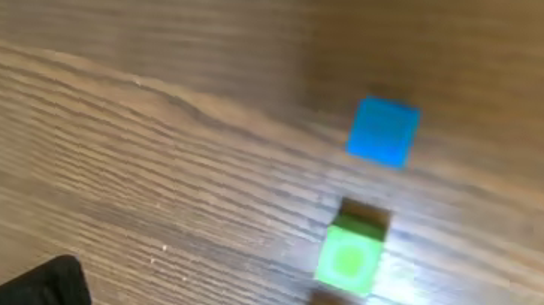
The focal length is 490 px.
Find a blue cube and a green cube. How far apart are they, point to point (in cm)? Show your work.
Blue cube: at (386, 120), depth ≈ 21.9 cm
Green cube: at (353, 247), depth ≈ 22.4 cm
Difference across the image ≈ 6.0 cm
Depth difference = 22.4 − 21.9 = 0.5 cm
Distance = √(difference across the image² + depth difference²) = √(6.0² + 0.5²) = 6.0 cm
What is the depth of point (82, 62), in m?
0.28
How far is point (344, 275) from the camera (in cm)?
22.4
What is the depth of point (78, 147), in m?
0.27
